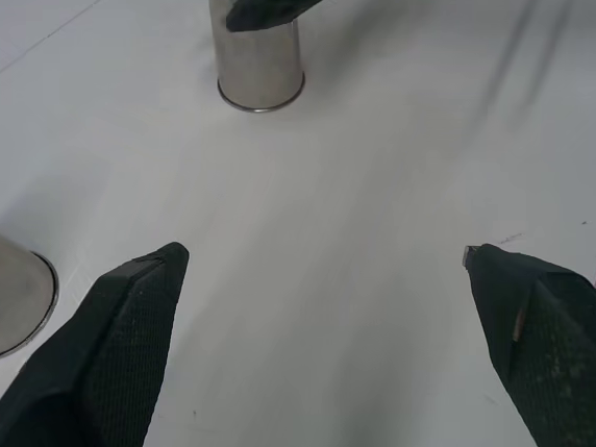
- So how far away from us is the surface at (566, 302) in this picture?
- The surface at (566, 302) sits about 6.7 centimeters away.
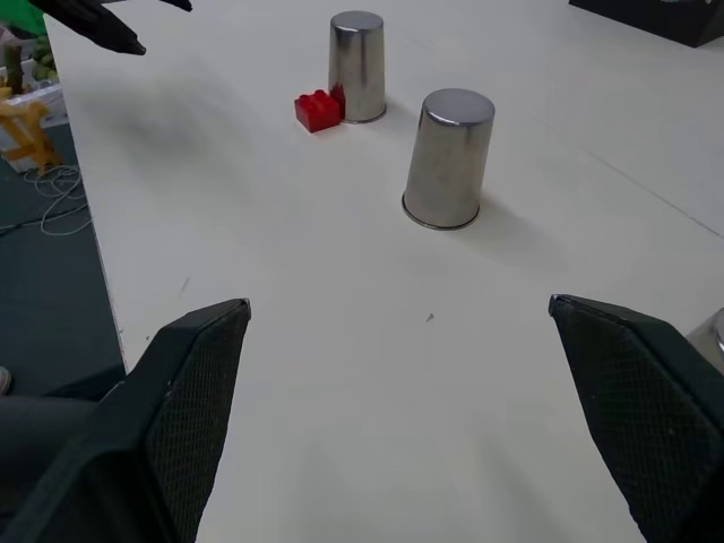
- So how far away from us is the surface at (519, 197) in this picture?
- The surface at (519, 197) sits about 33.7 centimeters away.
